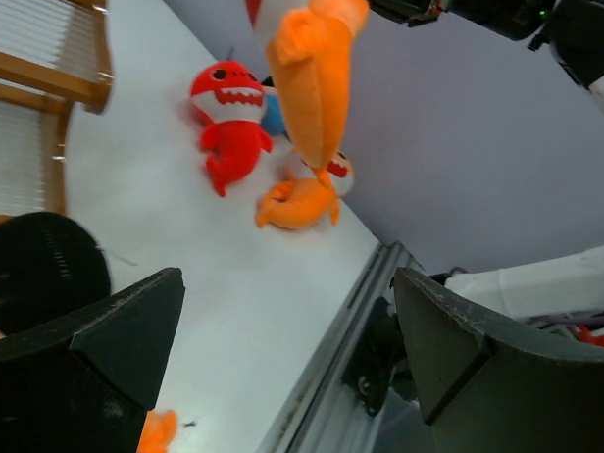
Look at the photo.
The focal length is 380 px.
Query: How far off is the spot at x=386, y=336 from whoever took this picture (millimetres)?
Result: From the lens, the spot at x=386, y=336 is about 544 millimetres away.
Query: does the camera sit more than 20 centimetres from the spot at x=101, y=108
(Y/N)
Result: Y
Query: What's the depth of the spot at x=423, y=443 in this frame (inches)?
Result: From where the picture was taken, the spot at x=423, y=443 is about 21 inches away.
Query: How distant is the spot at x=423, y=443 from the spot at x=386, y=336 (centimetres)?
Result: The 3D distance between the spot at x=386, y=336 and the spot at x=423, y=443 comes to 16 centimetres.
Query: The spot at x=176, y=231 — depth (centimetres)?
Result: Relative to the camera, the spot at x=176, y=231 sits at a depth of 47 centimetres.
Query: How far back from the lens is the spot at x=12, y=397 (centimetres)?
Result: The camera sees the spot at x=12, y=397 at a depth of 6 centimetres.
